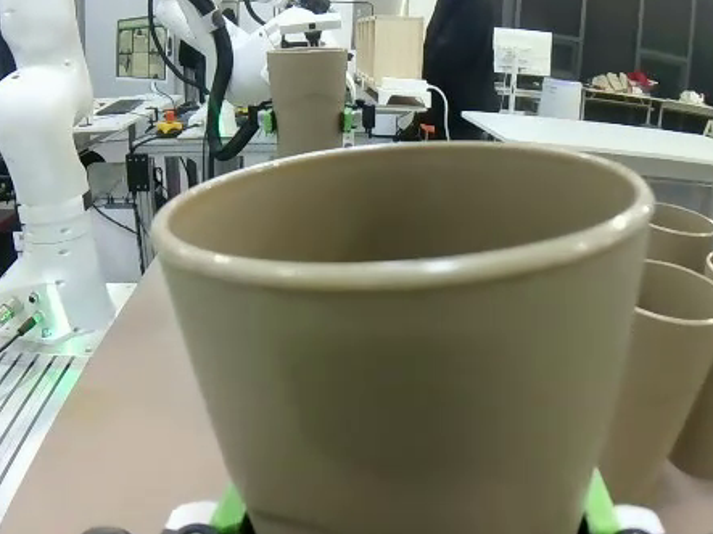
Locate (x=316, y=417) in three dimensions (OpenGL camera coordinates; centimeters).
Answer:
(-0.5, -1.8, -6.6)

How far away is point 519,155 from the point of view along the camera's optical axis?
0.365ft

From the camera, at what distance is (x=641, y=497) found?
33.3 cm

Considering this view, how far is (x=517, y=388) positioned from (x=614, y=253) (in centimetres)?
1.9

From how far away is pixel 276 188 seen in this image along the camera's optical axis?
11.4cm

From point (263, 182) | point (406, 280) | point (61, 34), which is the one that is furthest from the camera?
point (61, 34)

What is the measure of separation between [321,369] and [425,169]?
69 millimetres

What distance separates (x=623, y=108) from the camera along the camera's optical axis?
5.770 meters

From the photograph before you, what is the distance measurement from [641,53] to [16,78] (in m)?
6.959

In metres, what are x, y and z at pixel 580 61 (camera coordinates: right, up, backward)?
(2.535, 2.349, -5.944)

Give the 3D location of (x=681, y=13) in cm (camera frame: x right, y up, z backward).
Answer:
(389.2, 307.6, -570.4)

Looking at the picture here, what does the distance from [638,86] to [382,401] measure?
7.124 meters

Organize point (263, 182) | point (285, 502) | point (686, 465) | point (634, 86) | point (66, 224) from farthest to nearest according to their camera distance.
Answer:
point (634, 86)
point (66, 224)
point (686, 465)
point (263, 182)
point (285, 502)

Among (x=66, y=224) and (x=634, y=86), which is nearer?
(x=66, y=224)

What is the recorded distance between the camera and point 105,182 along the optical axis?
248.4 cm

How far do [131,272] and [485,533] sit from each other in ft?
8.654

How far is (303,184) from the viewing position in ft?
0.385

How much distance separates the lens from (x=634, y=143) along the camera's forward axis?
1.817 meters

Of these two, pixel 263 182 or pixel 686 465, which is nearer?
pixel 263 182

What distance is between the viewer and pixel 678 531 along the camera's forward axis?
0.325 meters

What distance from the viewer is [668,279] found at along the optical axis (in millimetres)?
338

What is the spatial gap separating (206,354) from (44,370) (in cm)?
79.6

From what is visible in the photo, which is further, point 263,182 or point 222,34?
point 222,34
